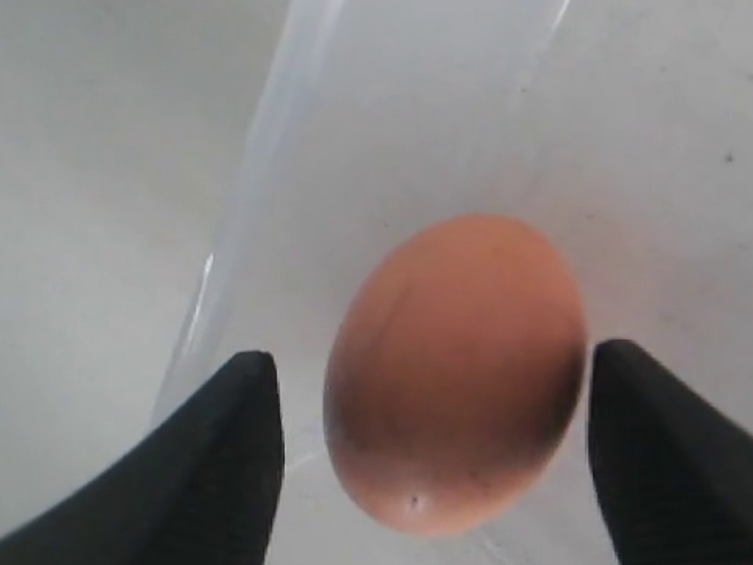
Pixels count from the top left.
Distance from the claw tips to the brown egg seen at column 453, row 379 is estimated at 1.0 centimetres.
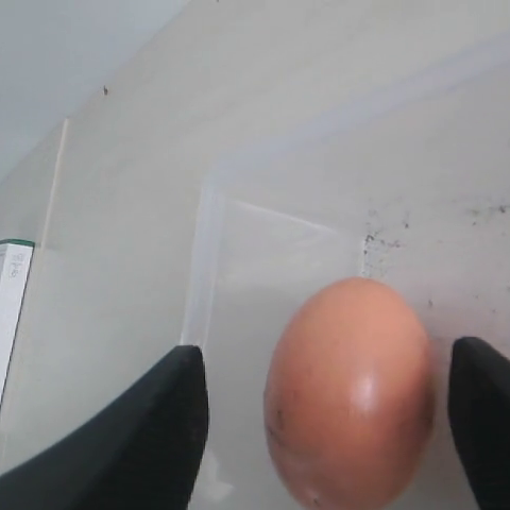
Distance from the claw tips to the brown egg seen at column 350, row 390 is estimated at 1.1 centimetres.
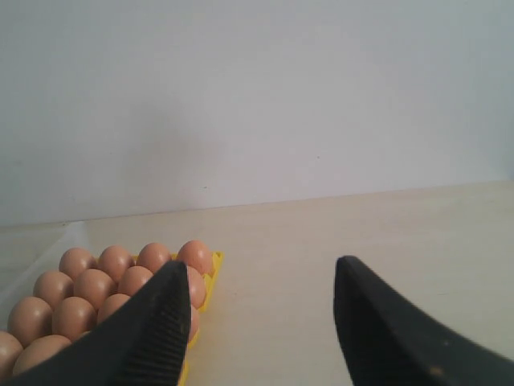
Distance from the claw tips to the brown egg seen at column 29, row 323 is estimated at 34.9 centimetres.
